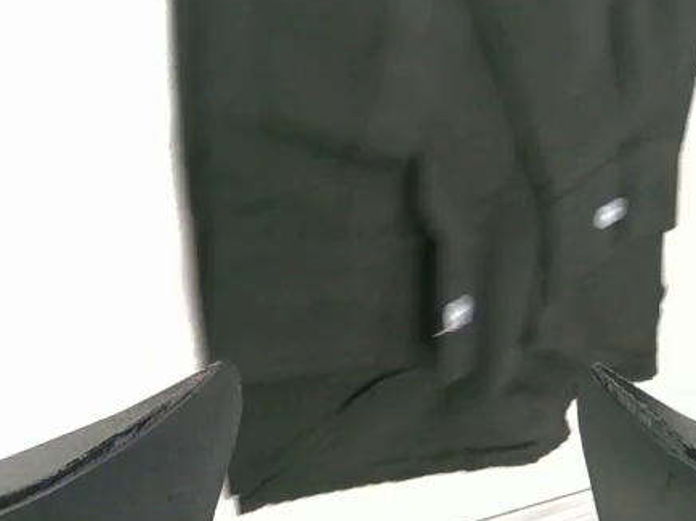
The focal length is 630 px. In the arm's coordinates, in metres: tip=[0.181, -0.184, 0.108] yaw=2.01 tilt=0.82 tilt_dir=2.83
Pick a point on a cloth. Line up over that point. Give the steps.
Cloth: pixel (437, 103)
Going straight down, the gripper lands at: (269, 286)
Gap right in the image ≈ 0.065 m
Gap up in the image ≈ 0.060 m
Image right, in the arm's axes = (cos(yaw), sin(yaw)) = (cos(2.01), sin(2.01)) = (-0.425, 0.905)
Image up, in the arm's axes = (-sin(yaw), cos(yaw)) = (-0.905, -0.425)
Move = gap right * image right + gap up * image up = 0.065 * (-0.425, 0.905) + 0.060 * (-0.905, -0.425) = (-0.082, 0.033) m
New position = tip + move = (0.181, -0.184) + (-0.082, 0.033) = (0.099, -0.151) m
Distance to move = sqrt((-0.082)^2 + 0.033^2) = 0.088 m
Lined up already (within 0.02 m)? 0.088 >= 0.02, so no
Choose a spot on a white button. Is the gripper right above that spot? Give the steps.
White button: pixel (606, 215)
Going straight down, the gripper lands at: (269, 286)
Gap right in the image ≈ 0.165 m
Gap up in the image ≈ 0.009 m
Image right, in the arm's axes = (cos(yaw), sin(yaw)) = (cos(2.01), sin(2.01)) = (-0.425, 0.905)
Image up, in the arm's axes = (-sin(yaw), cos(yaw)) = (-0.905, -0.425)
Move = gap right * image right + gap up * image up = 0.165 * (-0.425, 0.905) + 0.009 * (-0.905, -0.425) = (-0.078, 0.146) m
New position = tip + move = (0.181, -0.184) + (-0.078, 0.146) = (0.103, -0.038) m
Distance to move = sqrt((-0.078)^2 + 0.146^2) = 0.166 m
Lined up (within 0.02 m)? 0.166 >= 0.02, so no
